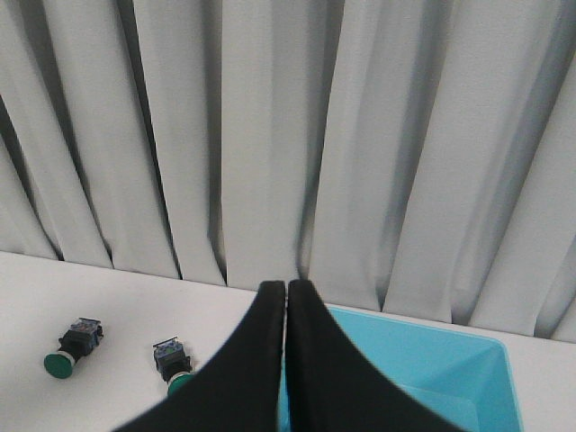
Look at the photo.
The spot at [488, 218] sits 55.8 centimetres from the camera.
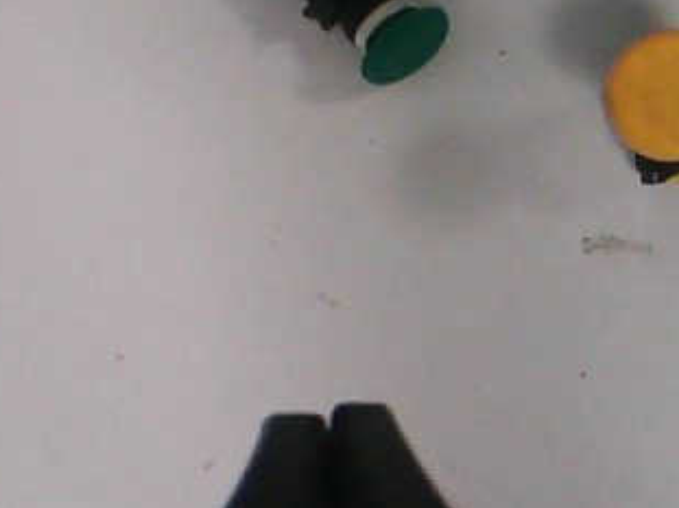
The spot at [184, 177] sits 44.5 centimetres from the camera.
